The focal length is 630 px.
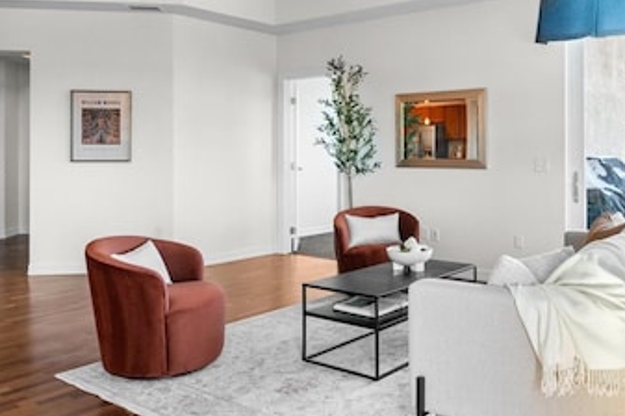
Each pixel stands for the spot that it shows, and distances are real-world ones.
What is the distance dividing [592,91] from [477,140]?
44.3 inches

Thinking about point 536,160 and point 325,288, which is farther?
point 536,160

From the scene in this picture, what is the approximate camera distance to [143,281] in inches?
139

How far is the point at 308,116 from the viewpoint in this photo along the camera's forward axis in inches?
351

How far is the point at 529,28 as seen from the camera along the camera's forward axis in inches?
209

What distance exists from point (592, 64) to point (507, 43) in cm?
78

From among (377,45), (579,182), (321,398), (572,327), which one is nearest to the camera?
(572,327)

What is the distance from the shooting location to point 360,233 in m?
5.58

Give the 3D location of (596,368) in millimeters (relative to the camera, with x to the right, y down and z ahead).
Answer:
(960, 544, 2076)

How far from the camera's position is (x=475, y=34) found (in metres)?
5.70

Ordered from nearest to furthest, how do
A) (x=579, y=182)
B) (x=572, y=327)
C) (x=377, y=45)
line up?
(x=572, y=327), (x=579, y=182), (x=377, y=45)

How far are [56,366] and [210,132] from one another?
359cm

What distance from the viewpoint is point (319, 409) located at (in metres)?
3.14

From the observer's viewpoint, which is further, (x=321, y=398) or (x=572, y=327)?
(x=321, y=398)

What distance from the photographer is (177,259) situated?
4.28m

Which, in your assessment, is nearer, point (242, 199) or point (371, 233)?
point (371, 233)

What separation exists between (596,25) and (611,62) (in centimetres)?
54

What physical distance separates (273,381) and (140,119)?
4.07 m

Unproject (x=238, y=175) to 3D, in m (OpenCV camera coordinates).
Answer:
(-0.81, -0.38, 7.42)

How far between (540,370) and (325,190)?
7.30m

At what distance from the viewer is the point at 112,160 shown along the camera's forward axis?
22.4 ft

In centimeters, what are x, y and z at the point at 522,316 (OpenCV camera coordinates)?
(75, 39, 221)

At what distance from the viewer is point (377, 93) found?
6613mm
